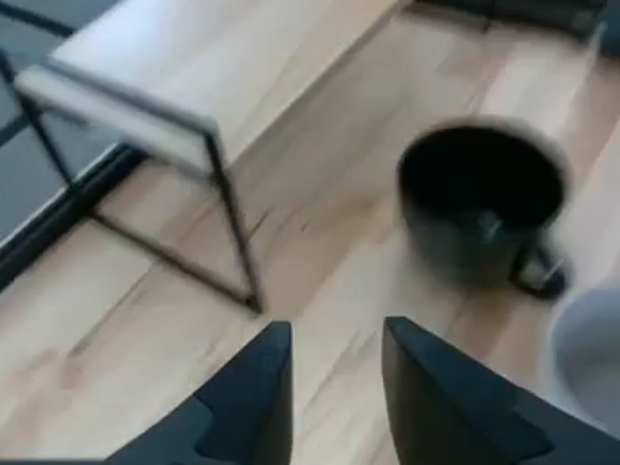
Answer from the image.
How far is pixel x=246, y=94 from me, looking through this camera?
37.1 cm

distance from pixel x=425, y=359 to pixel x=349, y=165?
45.6 cm

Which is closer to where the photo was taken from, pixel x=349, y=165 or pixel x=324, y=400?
Pixel x=324, y=400

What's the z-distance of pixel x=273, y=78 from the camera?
38.1 cm

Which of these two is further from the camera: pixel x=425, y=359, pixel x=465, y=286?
Pixel x=465, y=286

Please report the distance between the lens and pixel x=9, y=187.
182.1 cm

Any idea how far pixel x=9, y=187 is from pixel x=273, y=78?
171.8 cm

